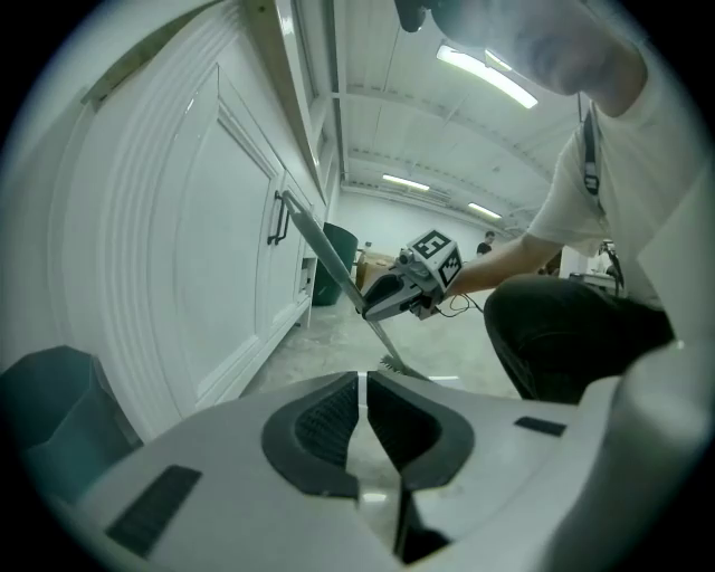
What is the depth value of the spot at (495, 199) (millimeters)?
3553 mm
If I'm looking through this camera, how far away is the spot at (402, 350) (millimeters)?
945 mm
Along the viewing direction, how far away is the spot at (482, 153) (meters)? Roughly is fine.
2.28 m
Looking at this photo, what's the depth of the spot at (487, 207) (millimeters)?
3922 mm
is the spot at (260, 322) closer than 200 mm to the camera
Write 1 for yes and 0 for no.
0
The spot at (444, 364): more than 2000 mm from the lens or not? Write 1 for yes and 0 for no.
0
